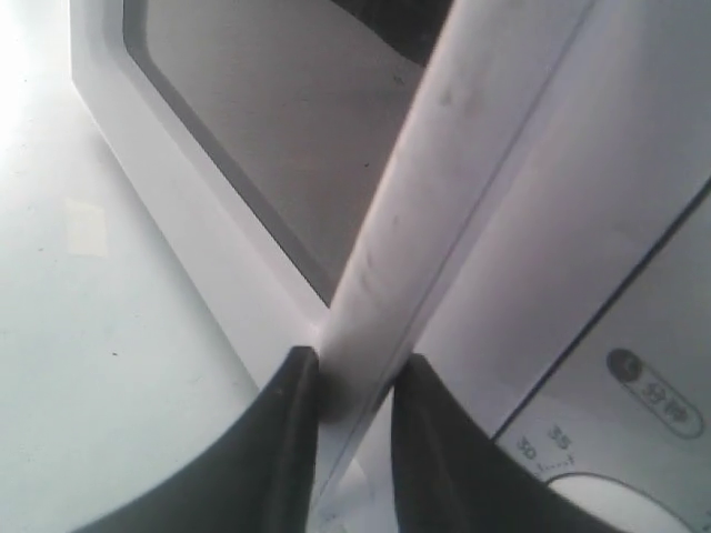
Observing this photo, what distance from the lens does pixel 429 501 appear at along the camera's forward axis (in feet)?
0.214

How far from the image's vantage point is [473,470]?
0.073 meters

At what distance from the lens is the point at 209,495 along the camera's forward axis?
0.065 m

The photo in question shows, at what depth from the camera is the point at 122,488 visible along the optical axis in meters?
0.204

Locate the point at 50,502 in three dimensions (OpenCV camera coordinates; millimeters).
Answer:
(-107, 92, 195)

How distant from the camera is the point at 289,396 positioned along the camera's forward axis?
0.092 metres

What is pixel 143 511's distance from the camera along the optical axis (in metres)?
0.061

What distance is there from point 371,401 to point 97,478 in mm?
150

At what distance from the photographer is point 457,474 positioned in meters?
0.072

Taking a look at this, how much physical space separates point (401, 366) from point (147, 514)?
0.055m

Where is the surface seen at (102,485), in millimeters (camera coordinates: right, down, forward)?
(-93, 90, 204)

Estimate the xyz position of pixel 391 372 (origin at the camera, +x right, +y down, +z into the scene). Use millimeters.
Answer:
(7, 25, 104)

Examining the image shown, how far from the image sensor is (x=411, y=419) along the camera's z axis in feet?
0.299

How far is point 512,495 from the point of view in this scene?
0.067 m
